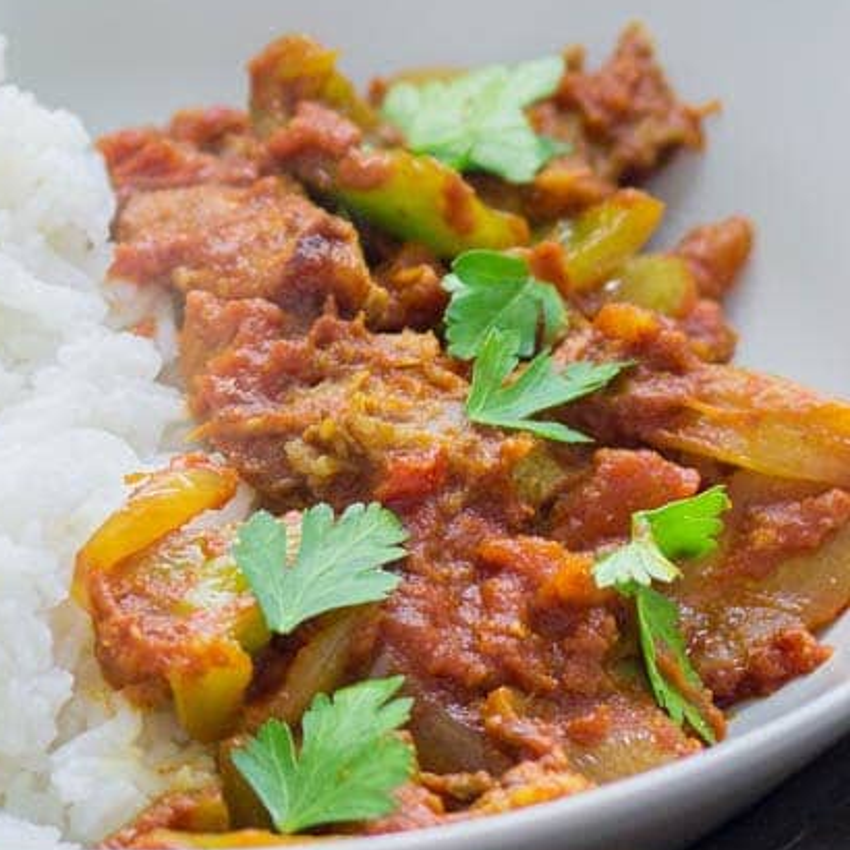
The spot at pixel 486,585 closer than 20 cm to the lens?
No
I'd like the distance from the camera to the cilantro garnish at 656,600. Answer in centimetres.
53.8 cm
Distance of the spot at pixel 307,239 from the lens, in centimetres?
57.7 cm
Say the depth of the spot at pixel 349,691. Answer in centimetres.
52.6 cm
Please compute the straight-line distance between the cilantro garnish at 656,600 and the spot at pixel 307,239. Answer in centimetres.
6.2 cm
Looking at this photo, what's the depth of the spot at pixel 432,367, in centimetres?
56.3 cm
